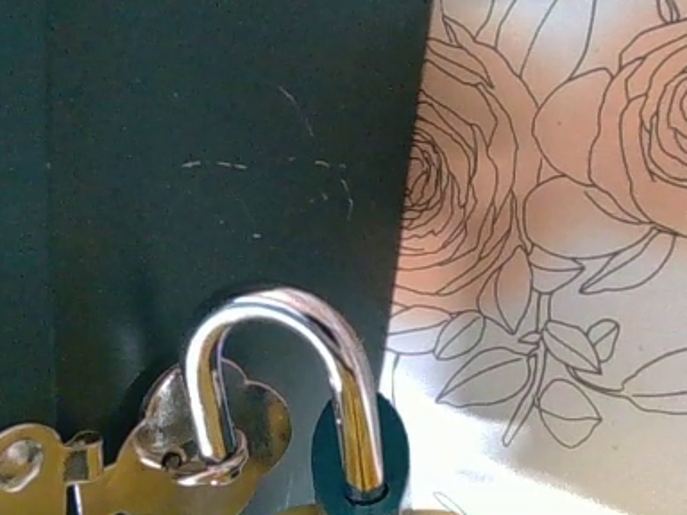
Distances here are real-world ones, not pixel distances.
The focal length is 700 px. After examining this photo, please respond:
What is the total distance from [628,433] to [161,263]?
0.06 m

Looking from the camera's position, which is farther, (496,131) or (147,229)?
(496,131)

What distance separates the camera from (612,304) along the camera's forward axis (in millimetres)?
90

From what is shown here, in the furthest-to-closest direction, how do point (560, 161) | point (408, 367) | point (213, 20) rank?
point (408, 367) > point (560, 161) > point (213, 20)

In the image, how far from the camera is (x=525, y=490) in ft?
0.34

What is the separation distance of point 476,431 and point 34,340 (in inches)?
2.64

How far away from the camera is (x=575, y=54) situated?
8.9 cm

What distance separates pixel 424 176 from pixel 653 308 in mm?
38

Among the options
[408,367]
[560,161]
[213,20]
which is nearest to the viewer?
[213,20]

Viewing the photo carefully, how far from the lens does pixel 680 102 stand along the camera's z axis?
0.267 ft

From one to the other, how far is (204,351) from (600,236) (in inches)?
2.05

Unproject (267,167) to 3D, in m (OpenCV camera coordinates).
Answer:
(-0.009, -0.010, 0.082)

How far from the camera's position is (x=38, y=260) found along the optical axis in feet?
0.21

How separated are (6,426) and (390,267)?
0.06 metres

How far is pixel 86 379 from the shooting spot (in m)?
0.07

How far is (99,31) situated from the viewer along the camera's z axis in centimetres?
6.3

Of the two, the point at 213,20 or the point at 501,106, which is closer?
the point at 213,20

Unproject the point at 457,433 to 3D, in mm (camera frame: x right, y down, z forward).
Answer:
(18, 28, 109)

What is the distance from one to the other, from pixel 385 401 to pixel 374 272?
1.21 inches

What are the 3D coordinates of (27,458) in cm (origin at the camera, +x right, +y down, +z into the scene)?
(-3.0, 1.9, 6.6)

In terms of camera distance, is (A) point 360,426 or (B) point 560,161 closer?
(A) point 360,426

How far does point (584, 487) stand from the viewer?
0.10m

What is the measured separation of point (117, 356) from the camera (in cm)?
7.3
